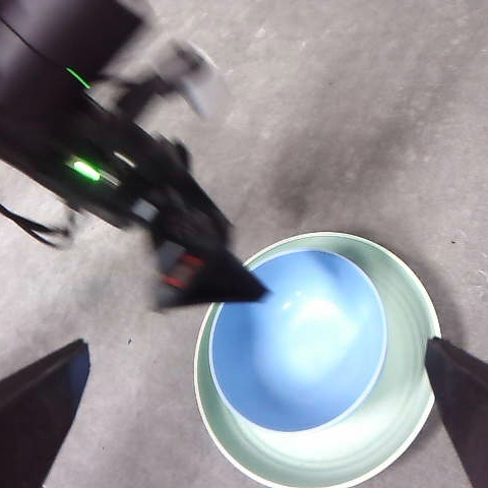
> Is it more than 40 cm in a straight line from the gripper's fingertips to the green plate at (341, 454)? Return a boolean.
False
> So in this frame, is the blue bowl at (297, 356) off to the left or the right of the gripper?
Right.
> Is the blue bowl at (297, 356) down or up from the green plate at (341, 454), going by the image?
Up.
